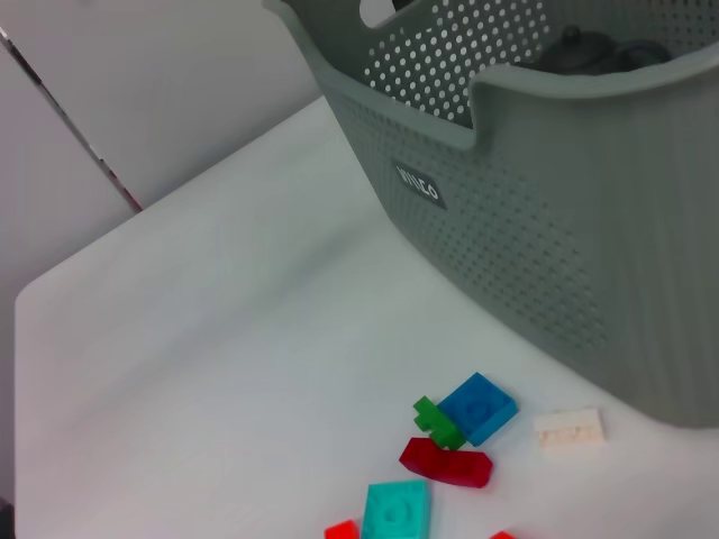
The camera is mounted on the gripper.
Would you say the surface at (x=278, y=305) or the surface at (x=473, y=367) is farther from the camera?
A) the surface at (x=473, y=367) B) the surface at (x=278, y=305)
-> B)
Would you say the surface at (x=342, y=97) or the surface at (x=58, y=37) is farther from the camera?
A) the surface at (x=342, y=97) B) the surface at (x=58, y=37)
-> B)
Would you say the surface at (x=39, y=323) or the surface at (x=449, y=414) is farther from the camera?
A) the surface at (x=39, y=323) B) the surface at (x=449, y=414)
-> A)
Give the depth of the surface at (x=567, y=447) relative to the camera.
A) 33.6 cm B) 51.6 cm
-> A)
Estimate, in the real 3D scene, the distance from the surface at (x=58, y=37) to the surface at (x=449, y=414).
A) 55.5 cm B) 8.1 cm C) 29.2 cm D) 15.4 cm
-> A)
